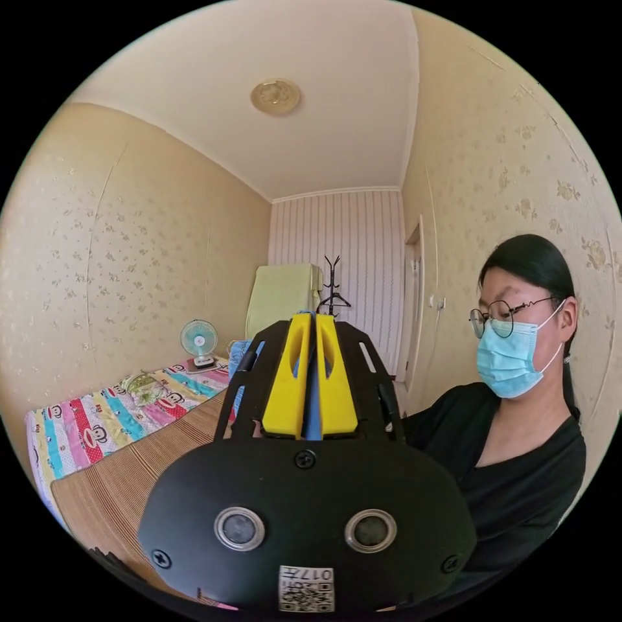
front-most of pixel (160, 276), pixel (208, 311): pixel (160, 276)
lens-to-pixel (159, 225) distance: 1.2m
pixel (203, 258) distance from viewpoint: 1.8m
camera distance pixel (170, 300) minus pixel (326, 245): -1.3m
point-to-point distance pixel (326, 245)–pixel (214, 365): 2.3m
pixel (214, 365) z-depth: 1.7m
